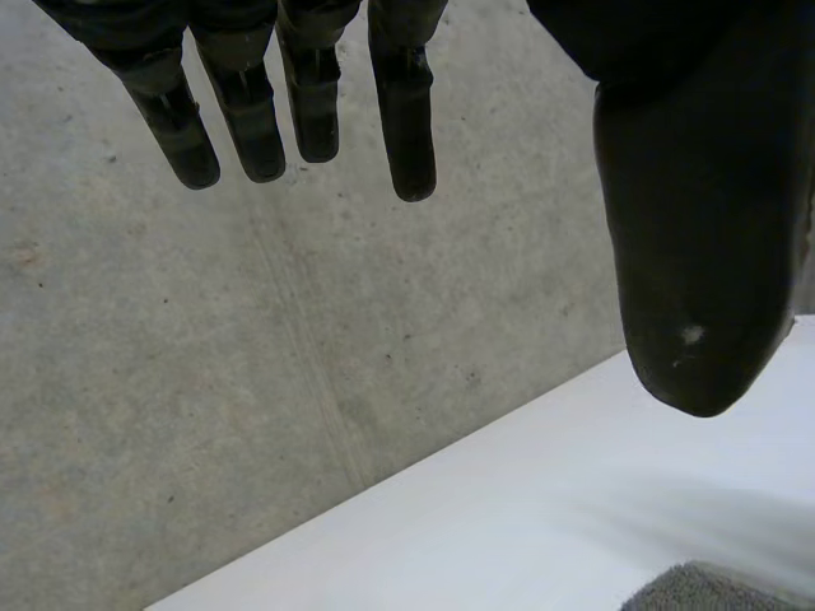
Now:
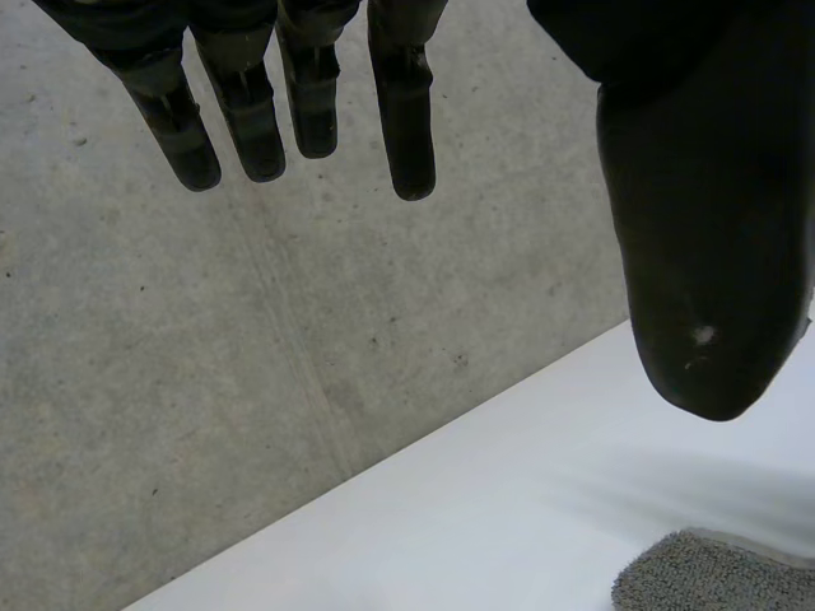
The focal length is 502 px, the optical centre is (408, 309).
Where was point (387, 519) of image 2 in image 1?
[396, 536]
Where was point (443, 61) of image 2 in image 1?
[463, 86]
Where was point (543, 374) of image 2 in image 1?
[554, 394]
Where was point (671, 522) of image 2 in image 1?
[676, 552]
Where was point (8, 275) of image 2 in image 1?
[40, 285]
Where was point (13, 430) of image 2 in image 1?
[39, 435]
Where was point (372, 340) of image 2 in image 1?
[386, 356]
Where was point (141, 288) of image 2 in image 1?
[165, 300]
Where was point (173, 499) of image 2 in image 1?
[189, 507]
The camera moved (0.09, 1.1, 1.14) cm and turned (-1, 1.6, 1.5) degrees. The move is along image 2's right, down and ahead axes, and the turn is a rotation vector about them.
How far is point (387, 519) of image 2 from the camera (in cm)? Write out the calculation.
In image 1: (396, 536)
Lens distortion: small
With the camera's turn undone = (396, 536) rotated by (1, -1.6, -1.5) degrees = (388, 526)
Parallax in y = 526 − 519 = 7 px, too small to triangulate
Estimated depth ≈ 51.1 cm
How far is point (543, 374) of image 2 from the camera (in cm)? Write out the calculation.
In image 1: (554, 394)
Lens distortion: small
With the camera's turn undone = (554, 394) rotated by (1, -1.6, -1.5) degrees = (541, 381)
Parallax in y = 381 − 374 = 7 px, too small to triangulate
Estimated depth ≈ 76.2 cm
